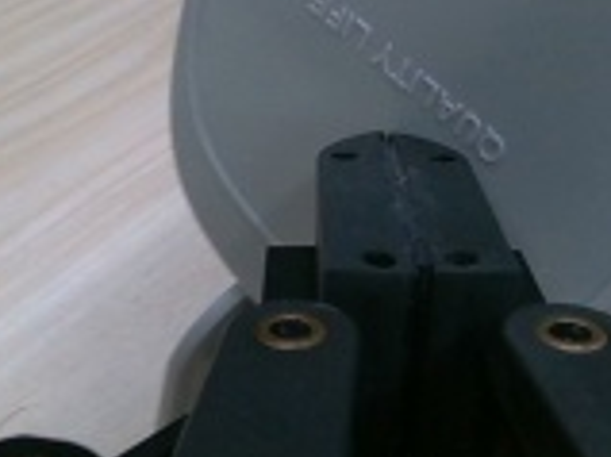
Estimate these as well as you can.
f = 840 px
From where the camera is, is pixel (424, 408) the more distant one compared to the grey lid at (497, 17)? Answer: No
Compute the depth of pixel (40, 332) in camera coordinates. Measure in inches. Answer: Around 9.1 in
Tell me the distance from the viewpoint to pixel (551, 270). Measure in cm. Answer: Around 10.2 cm
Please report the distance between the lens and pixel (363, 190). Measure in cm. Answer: Around 9.7 cm
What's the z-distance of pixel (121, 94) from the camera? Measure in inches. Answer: Around 11.1 in
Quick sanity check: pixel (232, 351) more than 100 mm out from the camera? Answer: No
